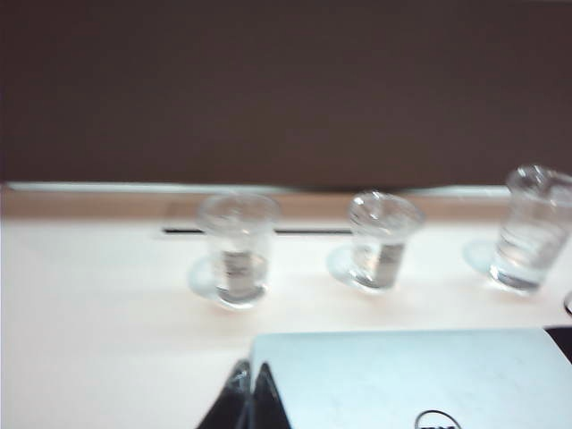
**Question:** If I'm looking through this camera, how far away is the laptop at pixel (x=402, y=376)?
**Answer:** 15.5 inches

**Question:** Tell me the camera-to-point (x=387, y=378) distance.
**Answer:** 15.4 inches

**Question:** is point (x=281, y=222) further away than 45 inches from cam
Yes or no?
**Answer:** No

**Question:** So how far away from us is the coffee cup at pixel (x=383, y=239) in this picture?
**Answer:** 18.5 inches

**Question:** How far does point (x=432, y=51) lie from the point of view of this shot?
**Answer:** 24.6 inches

